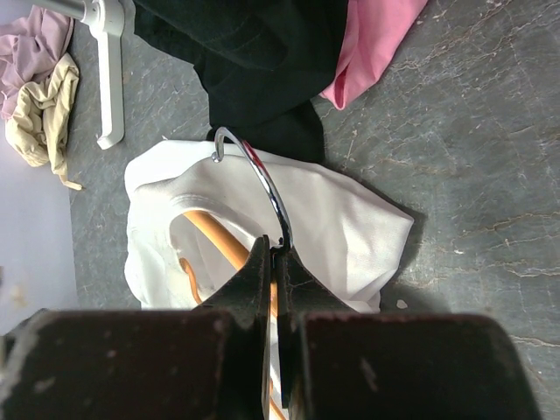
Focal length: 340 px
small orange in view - no
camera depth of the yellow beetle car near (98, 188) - not visible
